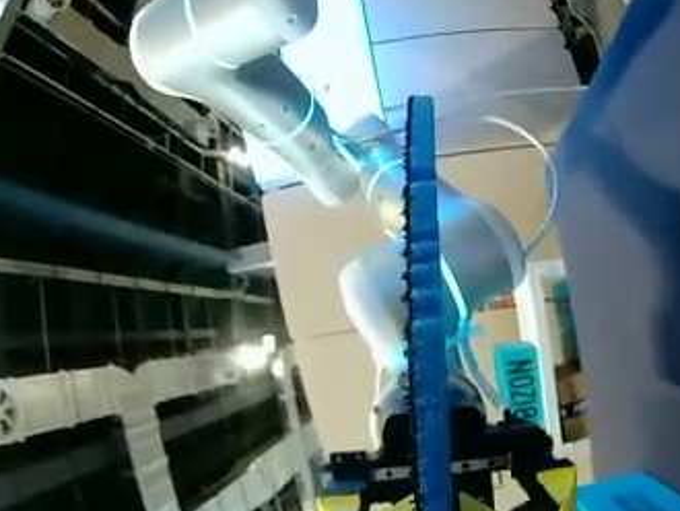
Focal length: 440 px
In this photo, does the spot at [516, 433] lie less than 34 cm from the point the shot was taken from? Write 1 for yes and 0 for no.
1
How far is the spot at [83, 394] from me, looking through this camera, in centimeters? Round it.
402
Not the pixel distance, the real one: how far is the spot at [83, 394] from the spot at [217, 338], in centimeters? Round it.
240
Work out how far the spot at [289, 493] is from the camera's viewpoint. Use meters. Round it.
6.82
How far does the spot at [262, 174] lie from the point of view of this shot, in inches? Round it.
83
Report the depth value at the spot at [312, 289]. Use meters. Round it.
2.30
